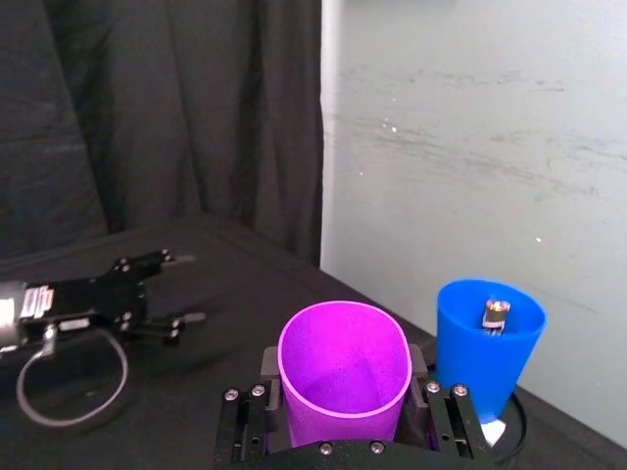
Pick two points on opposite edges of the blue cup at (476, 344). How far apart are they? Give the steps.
Actual size ≈ 5.4 cm
Edges: (437, 325), (523, 367)
Apparent size = √((523 - 437)² + (367 - 325)²) = 96 px
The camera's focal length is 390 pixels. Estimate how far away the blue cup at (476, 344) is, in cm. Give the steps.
Depth = focal length · actual size / apparent size = 390 · 5.4 / 96 = 21.9 cm
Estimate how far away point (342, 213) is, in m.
1.005
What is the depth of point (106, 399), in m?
0.393
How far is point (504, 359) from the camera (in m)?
0.219
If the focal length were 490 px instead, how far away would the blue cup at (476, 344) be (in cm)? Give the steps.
Depth = focal length · actual size / apparent size = 490 · 5.4 / 96 = 27.6 cm
